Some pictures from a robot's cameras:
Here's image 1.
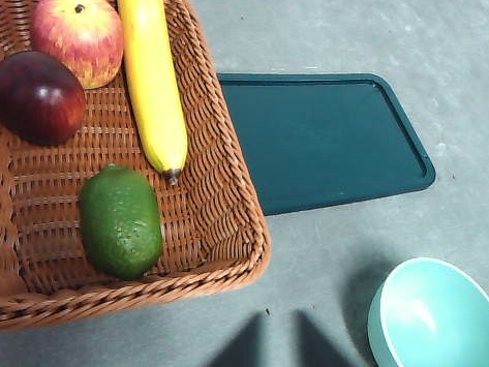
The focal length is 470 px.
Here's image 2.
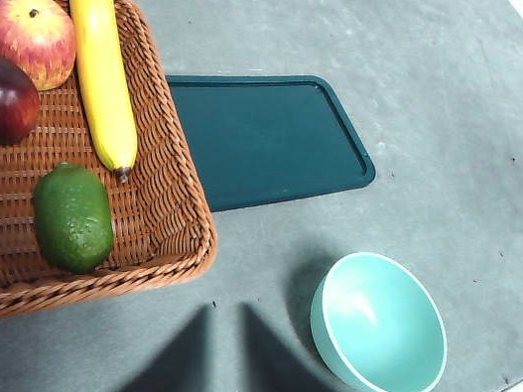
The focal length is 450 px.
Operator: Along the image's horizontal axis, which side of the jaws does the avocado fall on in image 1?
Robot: left
